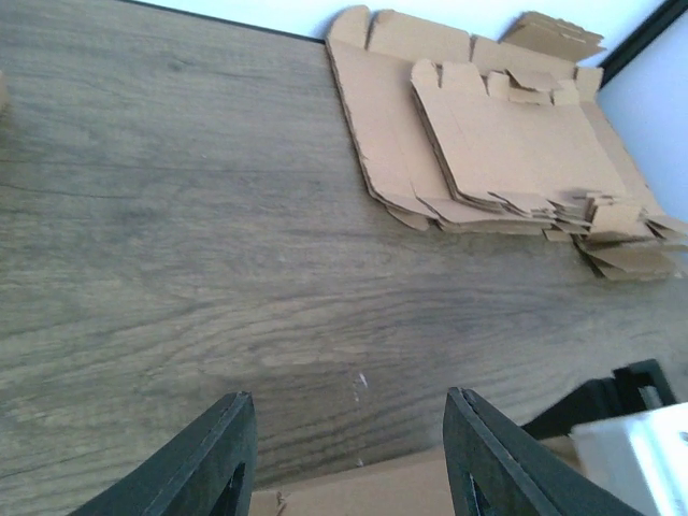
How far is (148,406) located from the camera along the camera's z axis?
279 mm

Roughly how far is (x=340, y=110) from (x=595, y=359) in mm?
413

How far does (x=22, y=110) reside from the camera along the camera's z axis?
346mm

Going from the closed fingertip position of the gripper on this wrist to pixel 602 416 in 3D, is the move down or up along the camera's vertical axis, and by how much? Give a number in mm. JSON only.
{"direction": "down", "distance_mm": 41}

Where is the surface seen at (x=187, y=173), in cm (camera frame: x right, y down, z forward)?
(-14.6, -8.0, 38.0)

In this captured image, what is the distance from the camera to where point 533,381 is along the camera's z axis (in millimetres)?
421

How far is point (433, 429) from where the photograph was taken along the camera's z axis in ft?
1.159

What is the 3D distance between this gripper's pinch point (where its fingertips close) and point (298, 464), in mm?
234

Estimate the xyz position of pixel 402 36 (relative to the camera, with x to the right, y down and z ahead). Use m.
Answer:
(0.077, -0.321, 0.594)

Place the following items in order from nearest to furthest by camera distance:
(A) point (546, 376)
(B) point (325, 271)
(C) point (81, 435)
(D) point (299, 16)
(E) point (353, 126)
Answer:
(C) point (81, 435) → (B) point (325, 271) → (A) point (546, 376) → (E) point (353, 126) → (D) point (299, 16)

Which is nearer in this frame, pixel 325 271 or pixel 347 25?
pixel 325 271

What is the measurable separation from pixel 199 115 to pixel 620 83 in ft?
2.568

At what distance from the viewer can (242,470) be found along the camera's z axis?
0.277ft

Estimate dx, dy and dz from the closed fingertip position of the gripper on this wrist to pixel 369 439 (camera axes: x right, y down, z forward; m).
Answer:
(0.016, 0.104, 0.232)

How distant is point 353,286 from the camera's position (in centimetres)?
39.1

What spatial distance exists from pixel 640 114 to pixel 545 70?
8.49 inches

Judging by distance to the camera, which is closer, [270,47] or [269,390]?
[269,390]

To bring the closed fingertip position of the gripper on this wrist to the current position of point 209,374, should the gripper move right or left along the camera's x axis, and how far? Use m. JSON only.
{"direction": "left", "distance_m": 0.101}

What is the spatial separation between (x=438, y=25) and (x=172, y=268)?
1.711 feet

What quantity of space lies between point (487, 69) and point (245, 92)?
394 millimetres

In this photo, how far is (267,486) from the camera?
0.932 feet

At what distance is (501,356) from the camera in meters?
0.421

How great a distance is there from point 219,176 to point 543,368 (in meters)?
0.377

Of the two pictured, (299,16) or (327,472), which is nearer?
(327,472)

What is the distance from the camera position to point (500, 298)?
0.460 m

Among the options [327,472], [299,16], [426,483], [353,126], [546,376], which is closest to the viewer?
[426,483]

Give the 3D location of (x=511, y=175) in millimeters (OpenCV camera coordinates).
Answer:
(211, -112, 545)
